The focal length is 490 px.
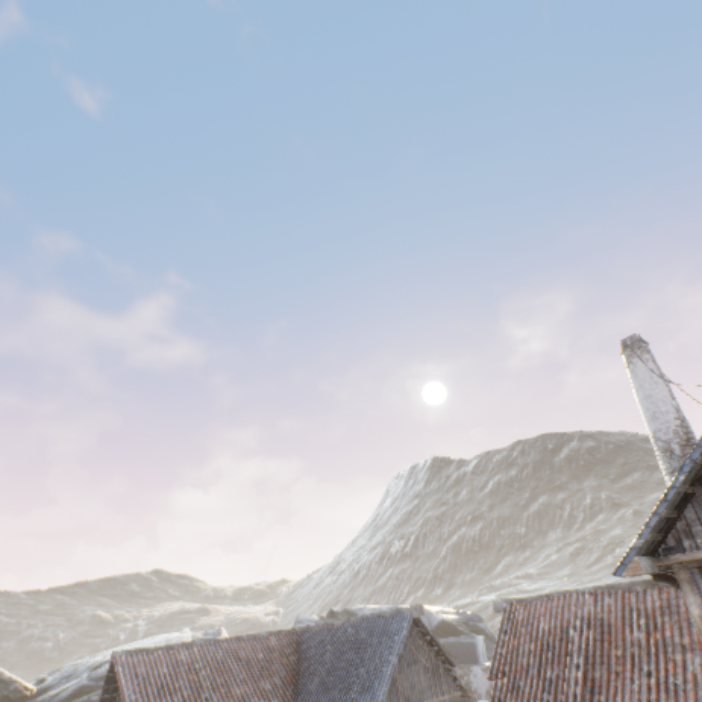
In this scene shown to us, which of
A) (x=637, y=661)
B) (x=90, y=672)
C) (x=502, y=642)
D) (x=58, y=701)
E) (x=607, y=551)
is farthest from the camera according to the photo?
(x=607, y=551)

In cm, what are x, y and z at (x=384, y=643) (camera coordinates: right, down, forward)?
(118, 1036, 1603)

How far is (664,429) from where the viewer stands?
12.5 metres

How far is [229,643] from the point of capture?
61.3 ft

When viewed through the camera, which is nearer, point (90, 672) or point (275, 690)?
point (275, 690)

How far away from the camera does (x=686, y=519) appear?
7412 mm

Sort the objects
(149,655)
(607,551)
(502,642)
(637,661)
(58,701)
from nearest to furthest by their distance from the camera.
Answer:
(637,661) → (502,642) → (149,655) → (58,701) → (607,551)

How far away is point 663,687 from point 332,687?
35.5ft

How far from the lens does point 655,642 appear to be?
10.7 metres

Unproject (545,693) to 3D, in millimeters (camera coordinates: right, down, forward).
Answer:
(4918, 8720, 11381)

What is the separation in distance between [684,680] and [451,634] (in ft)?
85.7

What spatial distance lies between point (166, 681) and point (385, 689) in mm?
7862

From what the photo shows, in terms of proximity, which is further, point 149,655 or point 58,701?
point 58,701

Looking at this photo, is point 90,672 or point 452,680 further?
point 90,672

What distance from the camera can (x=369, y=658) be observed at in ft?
52.4

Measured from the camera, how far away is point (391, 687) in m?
14.9

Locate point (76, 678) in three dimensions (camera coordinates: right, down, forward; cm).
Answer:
(-1819, 2187, 3020)

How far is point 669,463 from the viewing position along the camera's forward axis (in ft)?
39.9

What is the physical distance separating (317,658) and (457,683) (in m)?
5.44

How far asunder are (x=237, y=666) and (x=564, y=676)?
12.3m

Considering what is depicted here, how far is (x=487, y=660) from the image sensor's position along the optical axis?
1247 inches

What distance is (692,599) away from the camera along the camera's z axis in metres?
7.25

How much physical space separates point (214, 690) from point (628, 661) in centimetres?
1360
